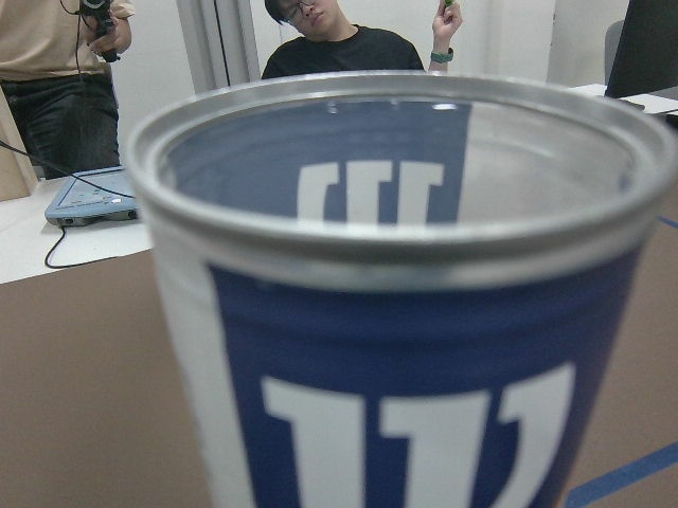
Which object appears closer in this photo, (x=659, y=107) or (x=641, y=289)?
(x=641, y=289)

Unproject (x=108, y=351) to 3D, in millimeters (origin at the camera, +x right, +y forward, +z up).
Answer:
(-182, 387, -76)

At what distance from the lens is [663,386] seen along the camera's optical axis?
31.6 cm

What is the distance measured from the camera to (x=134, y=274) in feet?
1.600

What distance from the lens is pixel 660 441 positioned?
281mm

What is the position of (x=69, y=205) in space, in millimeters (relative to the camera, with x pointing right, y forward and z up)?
(-472, 860, 88)

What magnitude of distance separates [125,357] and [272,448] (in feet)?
0.915

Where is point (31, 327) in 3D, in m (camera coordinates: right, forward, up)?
(-0.266, 0.423, -0.062)

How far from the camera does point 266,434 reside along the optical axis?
143 millimetres

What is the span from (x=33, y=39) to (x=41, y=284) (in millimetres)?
1145

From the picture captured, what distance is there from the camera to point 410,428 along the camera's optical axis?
0.474ft

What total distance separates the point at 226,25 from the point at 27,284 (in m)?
0.317

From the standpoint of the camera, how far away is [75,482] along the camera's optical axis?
28.7 cm

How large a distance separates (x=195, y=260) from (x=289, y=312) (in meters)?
0.028

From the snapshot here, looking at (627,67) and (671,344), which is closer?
(671,344)

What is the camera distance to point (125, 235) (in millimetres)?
811

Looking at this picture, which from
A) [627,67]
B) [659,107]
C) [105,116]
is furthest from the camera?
[105,116]

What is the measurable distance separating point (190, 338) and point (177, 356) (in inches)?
9.58

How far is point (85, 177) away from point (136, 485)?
853mm

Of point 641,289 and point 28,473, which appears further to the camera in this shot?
point 641,289

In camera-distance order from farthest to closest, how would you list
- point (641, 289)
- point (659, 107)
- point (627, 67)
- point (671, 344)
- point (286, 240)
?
point (659, 107) → point (627, 67) → point (641, 289) → point (671, 344) → point (286, 240)

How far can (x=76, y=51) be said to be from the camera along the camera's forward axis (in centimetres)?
138.5

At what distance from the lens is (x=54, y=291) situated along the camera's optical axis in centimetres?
47.1
